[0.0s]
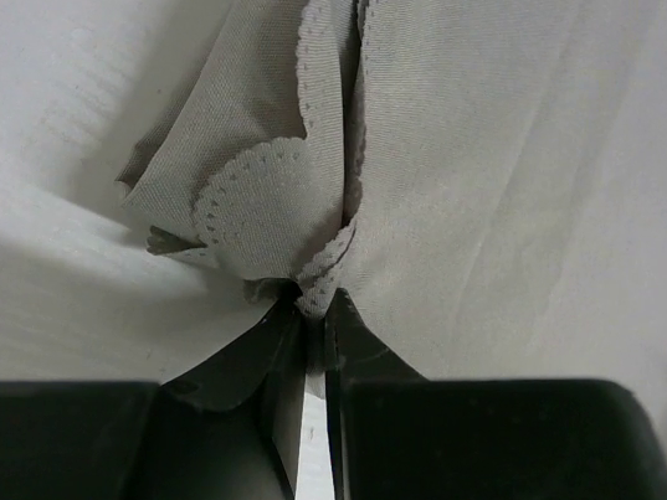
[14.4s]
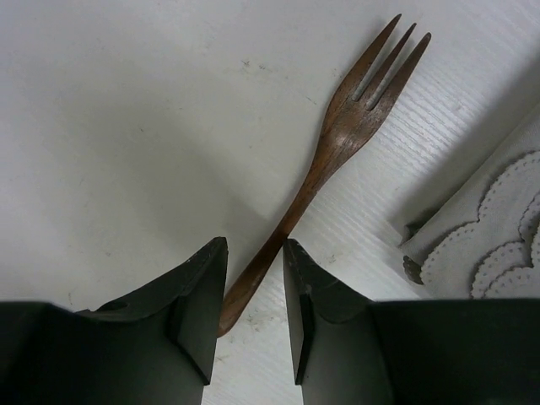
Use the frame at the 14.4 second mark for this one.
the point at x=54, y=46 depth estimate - 13.9 cm
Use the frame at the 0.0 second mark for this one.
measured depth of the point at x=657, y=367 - 31.4 cm
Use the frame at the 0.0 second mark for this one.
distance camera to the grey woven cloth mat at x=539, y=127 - 20.2 cm
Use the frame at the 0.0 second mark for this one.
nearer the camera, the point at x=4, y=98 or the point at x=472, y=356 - the point at x=4, y=98
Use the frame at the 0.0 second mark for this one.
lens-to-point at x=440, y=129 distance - 16.9 cm
